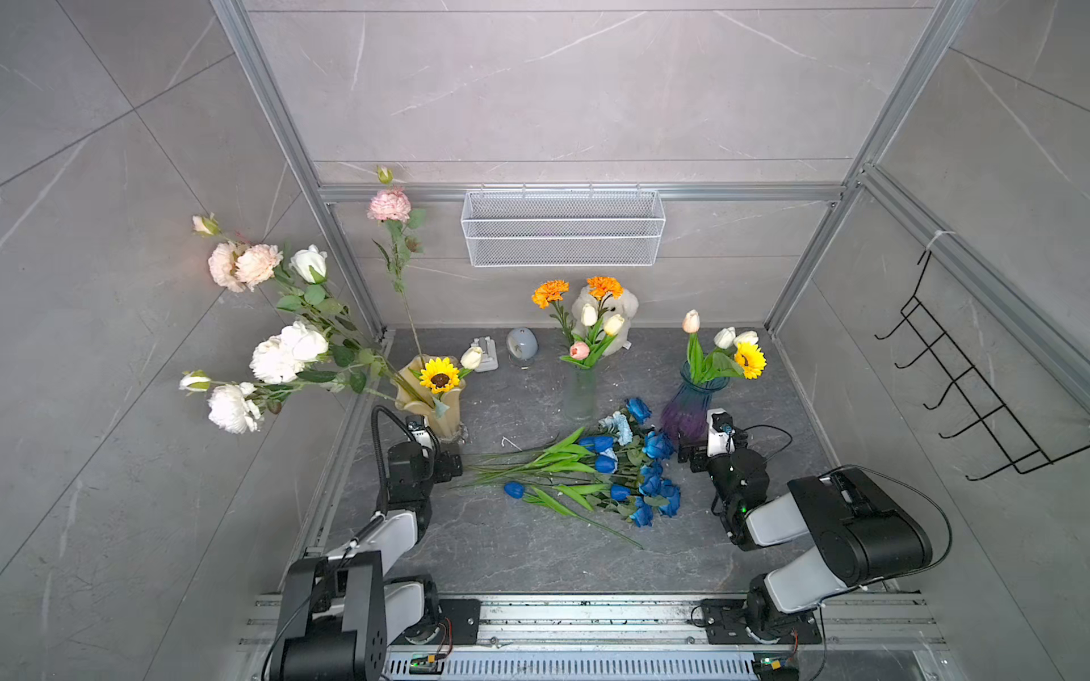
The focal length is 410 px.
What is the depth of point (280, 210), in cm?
84.5
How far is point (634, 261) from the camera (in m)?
0.970
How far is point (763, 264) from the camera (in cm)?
109.3
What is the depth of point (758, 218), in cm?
101.7
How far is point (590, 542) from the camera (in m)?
0.848
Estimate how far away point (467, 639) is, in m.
0.732
